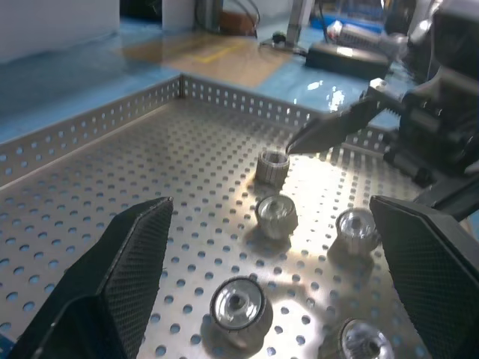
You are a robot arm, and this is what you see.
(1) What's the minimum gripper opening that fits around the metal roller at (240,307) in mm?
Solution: Roughly 37 mm.
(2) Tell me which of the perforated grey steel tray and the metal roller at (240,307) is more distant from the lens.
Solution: The perforated grey steel tray, by depth.
